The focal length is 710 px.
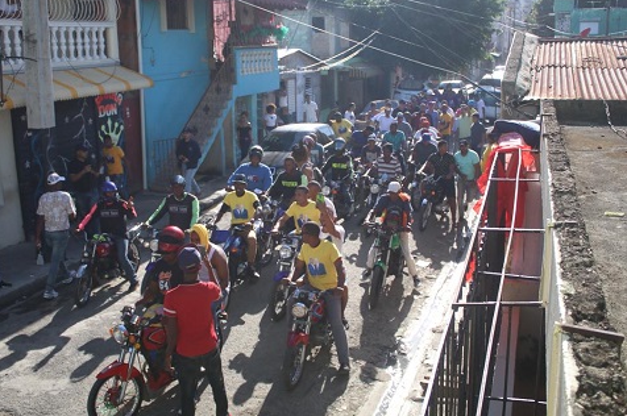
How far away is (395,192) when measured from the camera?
9.53 metres

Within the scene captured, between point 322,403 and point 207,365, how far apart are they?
142 centimetres

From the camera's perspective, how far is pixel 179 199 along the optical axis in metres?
9.14

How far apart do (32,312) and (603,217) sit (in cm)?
709

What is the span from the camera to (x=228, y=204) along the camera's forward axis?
9.73 m

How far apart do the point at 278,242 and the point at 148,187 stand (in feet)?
20.6

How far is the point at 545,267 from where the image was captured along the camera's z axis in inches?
186

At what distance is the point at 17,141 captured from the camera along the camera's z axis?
38.5ft

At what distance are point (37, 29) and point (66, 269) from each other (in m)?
3.33

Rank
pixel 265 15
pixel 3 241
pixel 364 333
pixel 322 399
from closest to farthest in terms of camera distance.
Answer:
1. pixel 322 399
2. pixel 364 333
3. pixel 3 241
4. pixel 265 15

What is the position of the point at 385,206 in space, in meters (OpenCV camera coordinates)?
(0.97, -0.03, 9.63)

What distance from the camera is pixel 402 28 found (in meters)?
33.2

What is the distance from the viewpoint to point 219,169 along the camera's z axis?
18334 mm

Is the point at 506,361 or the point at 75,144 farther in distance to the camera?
the point at 75,144

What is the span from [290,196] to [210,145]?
6.63m

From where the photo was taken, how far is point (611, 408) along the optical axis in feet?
7.53

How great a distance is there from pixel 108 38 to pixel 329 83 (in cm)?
1758

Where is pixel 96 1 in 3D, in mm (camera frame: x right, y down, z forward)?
(-4297, -4088, 13929)

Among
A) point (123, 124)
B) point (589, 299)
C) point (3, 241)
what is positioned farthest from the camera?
point (123, 124)

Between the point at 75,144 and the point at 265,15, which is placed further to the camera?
the point at 265,15

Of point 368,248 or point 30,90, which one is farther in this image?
point 368,248

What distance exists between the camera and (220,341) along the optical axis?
21.2ft

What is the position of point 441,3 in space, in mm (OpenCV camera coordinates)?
(6083, -9706, 33466)
